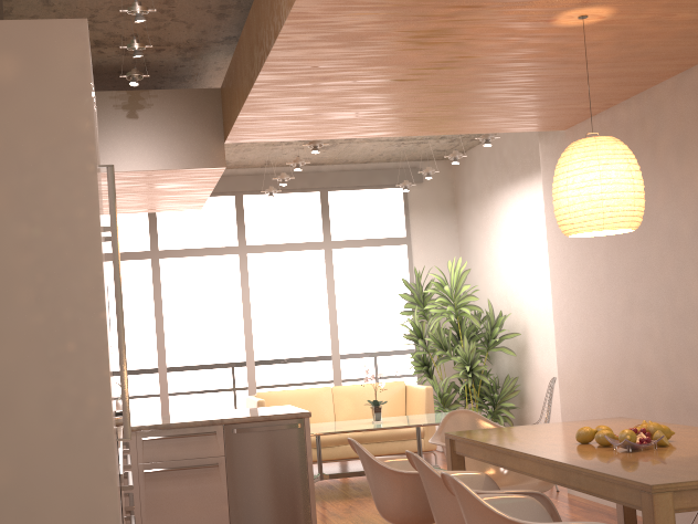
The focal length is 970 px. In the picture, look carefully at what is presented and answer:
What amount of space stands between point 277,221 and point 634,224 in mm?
7232

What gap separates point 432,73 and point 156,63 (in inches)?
92.1

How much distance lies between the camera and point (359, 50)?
4970mm

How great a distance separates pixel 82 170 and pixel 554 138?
5.67m

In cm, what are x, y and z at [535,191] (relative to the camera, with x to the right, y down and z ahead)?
(182, -69, 981)

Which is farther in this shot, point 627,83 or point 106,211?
point 106,211

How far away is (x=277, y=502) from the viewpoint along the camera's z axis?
6094mm

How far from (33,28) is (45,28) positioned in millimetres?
32

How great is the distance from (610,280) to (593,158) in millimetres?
2624

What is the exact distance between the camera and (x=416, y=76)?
5590mm

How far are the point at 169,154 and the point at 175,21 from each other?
1070 millimetres

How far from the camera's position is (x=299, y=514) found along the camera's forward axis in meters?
6.12

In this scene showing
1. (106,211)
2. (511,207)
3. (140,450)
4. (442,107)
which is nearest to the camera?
(140,450)

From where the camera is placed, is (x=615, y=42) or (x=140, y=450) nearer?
(x=615, y=42)

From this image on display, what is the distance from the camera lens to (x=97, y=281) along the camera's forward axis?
2.57m

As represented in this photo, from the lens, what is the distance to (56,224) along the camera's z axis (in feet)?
8.40

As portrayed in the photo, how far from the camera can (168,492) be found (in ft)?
19.5

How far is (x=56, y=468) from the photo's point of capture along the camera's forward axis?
8.21 feet

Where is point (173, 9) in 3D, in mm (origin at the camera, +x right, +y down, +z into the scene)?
(-1056, -1520, 5880)

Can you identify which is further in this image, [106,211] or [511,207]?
[511,207]

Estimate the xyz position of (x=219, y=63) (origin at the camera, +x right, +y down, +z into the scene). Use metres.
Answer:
(-0.94, -1.44, 7.10)

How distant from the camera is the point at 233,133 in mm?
6642

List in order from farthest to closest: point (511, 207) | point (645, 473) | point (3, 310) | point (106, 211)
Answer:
point (511, 207) > point (106, 211) > point (645, 473) > point (3, 310)
